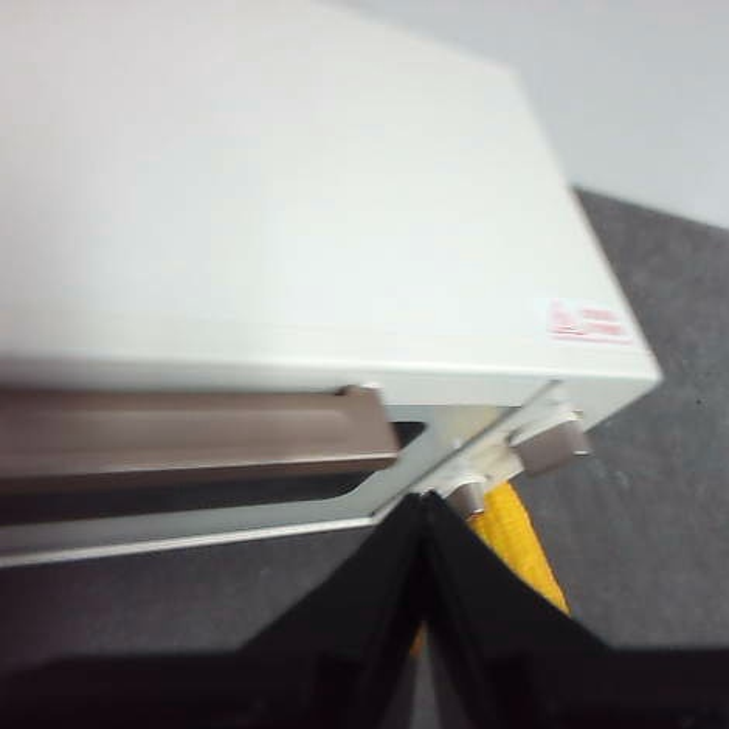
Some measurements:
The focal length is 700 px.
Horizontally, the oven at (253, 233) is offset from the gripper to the left.
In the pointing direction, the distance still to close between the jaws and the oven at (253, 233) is 12.4cm.
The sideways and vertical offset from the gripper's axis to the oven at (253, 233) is 5.5cm to the left and 3.4cm up.
